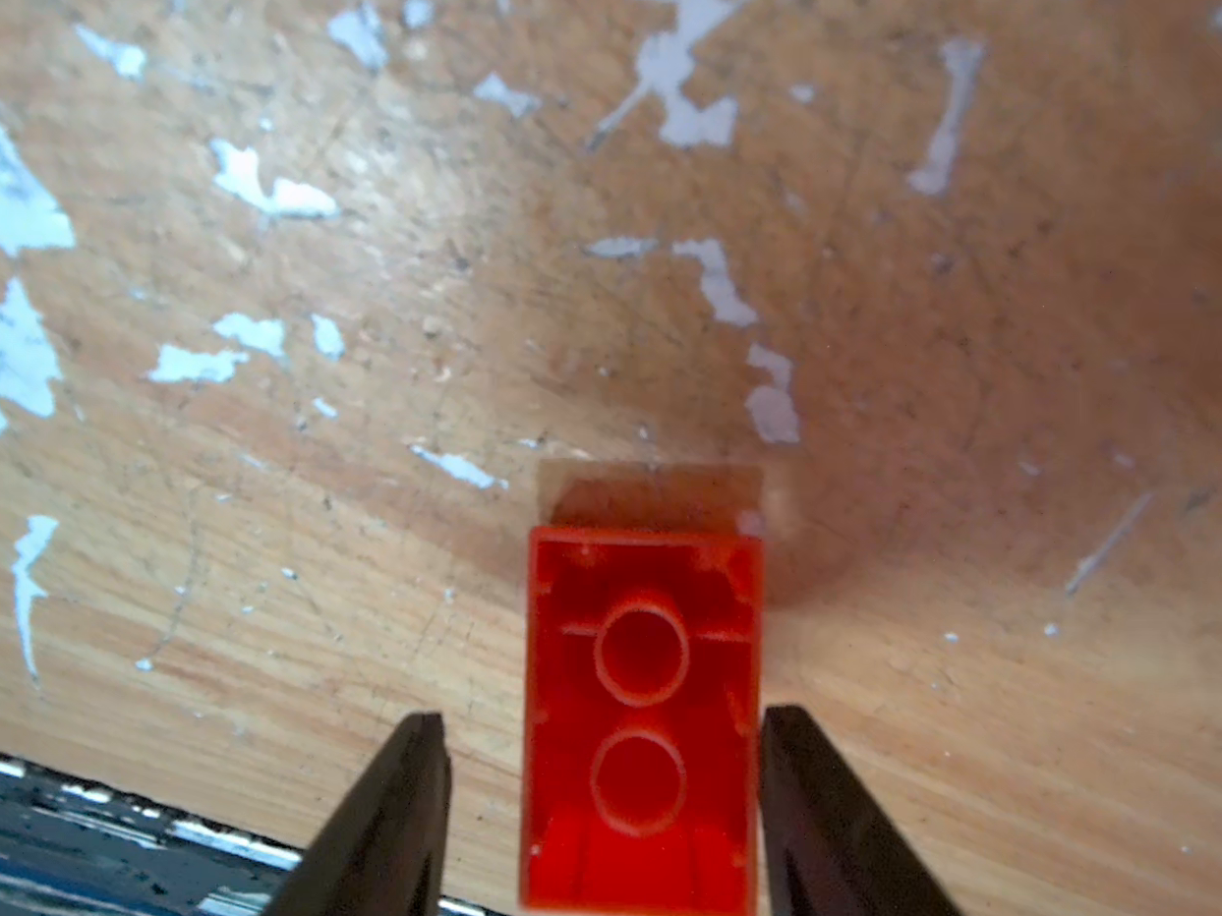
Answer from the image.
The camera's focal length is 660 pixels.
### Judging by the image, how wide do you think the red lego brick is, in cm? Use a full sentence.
In reality, the red lego brick is 3.2 centimetres wide.

